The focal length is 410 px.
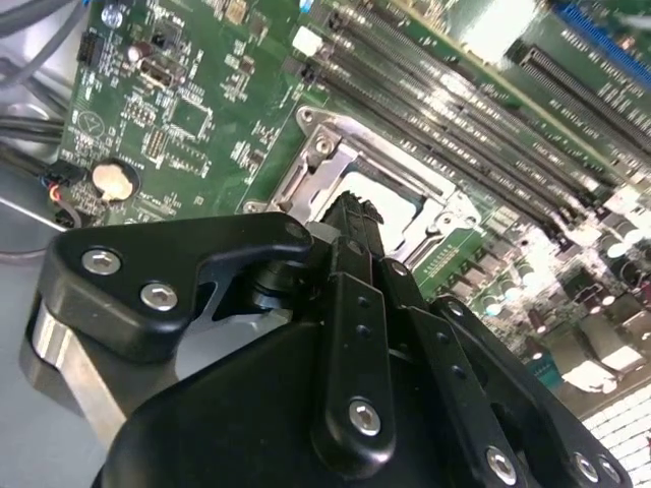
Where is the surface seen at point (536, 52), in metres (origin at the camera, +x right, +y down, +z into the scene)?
(0.079, -0.070, 0.148)

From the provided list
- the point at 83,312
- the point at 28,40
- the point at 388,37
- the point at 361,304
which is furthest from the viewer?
the point at 28,40

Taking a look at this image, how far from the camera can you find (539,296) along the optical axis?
0.22 meters

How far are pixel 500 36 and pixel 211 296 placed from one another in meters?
0.15

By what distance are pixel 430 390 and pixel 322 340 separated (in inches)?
0.92

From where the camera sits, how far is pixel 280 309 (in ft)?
0.36

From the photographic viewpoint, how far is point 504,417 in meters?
0.09

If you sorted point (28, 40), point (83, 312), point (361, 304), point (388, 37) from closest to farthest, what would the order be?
point (83, 312), point (361, 304), point (388, 37), point (28, 40)

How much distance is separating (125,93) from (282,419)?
0.559 feet

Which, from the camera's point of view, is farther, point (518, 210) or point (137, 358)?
point (518, 210)

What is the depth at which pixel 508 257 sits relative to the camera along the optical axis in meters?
0.21

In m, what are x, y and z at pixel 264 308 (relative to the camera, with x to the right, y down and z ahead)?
(-0.015, 0.018, 0.107)

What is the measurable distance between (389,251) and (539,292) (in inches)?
3.52

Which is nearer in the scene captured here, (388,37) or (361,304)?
(361,304)

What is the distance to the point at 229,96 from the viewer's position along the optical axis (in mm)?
176

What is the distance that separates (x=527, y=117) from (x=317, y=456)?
0.534 ft

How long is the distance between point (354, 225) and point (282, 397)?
7.9 cm

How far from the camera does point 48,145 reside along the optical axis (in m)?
0.21

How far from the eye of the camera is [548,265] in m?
0.21

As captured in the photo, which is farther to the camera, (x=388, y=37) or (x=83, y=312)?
(x=388, y=37)

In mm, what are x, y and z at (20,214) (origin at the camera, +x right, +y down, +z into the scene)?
(-157, -15, 207)

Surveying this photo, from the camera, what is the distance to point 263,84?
17.2cm

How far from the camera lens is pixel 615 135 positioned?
16.3cm
